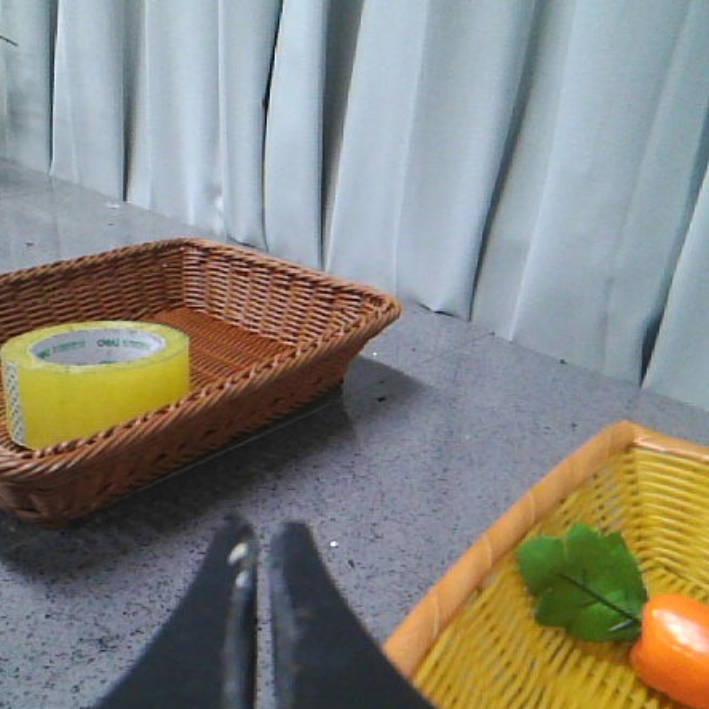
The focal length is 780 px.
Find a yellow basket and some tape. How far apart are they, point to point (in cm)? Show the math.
Yellow basket: pixel (548, 698), depth ≈ 31.4 cm
Tape: pixel (77, 379), depth ≈ 41.8 cm
Offset across the image ≈ 24.6 cm
Depth offset = 41.8 - 31.4 = 10.4 cm
Total distance = sqrt(offset across the image^2 + depth offset^2) = sqrt(24.6^2 + 10.4^2) = 26.7 cm
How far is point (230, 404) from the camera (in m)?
0.455
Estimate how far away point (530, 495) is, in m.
0.351
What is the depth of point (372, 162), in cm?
75.7
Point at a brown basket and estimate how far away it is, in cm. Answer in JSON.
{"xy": [275, 328], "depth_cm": 63.5}
